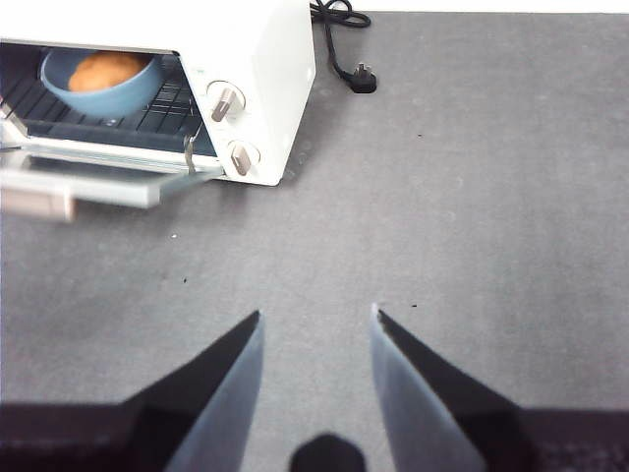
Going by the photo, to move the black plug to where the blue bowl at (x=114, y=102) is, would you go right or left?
left

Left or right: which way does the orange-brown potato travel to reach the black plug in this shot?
right

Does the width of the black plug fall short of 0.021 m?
no

